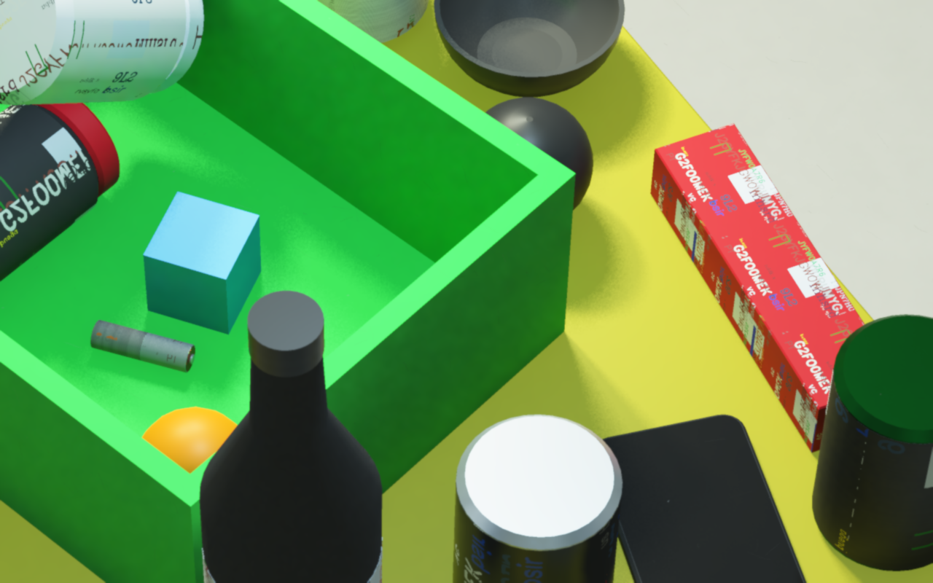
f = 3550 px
Query: How far does the bowl at (529,41) lie from the point of view of this shot? Reply in plain English.
Result: From the lens, the bowl at (529,41) is about 1.89 m away.
Query: Checking: how far is the battery at (143,346) from my camera right now? Reply in plain English.
Result: Measured from the camera, the battery at (143,346) is 1.74 m away.
Query: the surface at (424,367) or the bottle at (290,468) nearer to camera
Reply in plain English.
Result: Depth-wise, of the surface at (424,367) and the bottle at (290,468), the nearer is the bottle at (290,468).
Query: Quick one: the jar at (49,175) nearer the lens than the surface at (814,232)? Reply YES or NO.
Result: YES
Query: How far away does the surface at (302,476) sit from the point where this was shot? Reply in plain English.
Result: The camera is separated from the surface at (302,476) by 1.43 m.
Query: What depth would a depth sensor at the camera report for the surface at (857,438)? Reply in plain English.
Result: The depth of the surface at (857,438) is 1.61 m.
Query: Work out how far the surface at (786,240) is from the camera's viewpoint. Reply in plain English.
Result: Seen from the camera, the surface at (786,240) lies at a depth of 1.76 m.
Query: From the camera, how far is the surface at (744,457)? Reply in plain English.
Result: In camera coordinates, the surface at (744,457) has a depth of 1.71 m.
